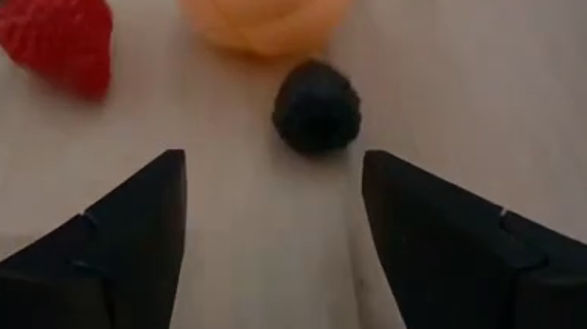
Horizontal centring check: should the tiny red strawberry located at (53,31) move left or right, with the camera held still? right
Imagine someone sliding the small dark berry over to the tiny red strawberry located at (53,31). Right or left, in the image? left
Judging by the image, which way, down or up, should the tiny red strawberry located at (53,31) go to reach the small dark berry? down
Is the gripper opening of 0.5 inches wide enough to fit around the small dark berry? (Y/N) N
